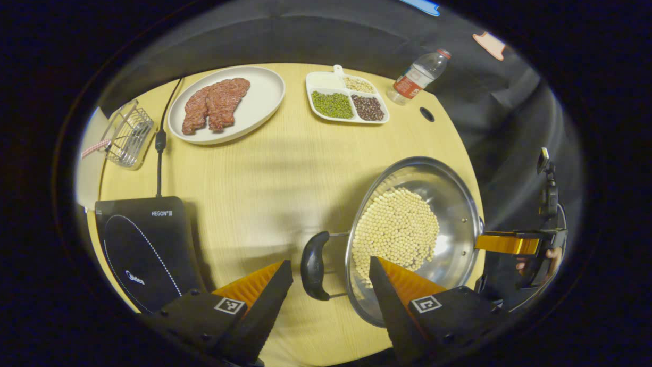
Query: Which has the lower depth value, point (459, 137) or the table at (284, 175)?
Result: the table at (284, 175)
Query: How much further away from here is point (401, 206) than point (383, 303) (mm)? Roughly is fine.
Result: 172 millimetres
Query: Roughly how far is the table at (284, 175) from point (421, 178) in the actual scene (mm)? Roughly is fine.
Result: 213 millimetres
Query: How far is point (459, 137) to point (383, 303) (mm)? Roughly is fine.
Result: 594 millimetres
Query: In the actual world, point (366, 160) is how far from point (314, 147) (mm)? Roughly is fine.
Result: 87 millimetres
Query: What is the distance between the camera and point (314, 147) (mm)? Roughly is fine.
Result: 247 millimetres
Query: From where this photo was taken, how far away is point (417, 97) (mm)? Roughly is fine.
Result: 415 millimetres
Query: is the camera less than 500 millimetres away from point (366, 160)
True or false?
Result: true
